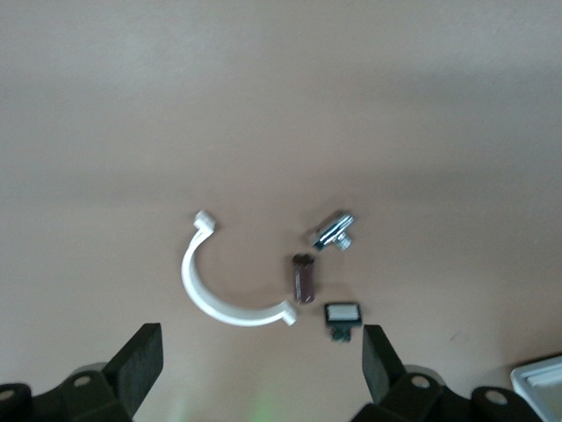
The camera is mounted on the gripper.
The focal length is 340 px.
To swap the places of the white curved clip and the dark brown strip, which way in the image must the white curved clip move, left or right? right
Which side of the white curved clip, right or left from the camera's view, can a gripper come in from sideways with no risk of bumping the black white-faced button @ (343,315)? left
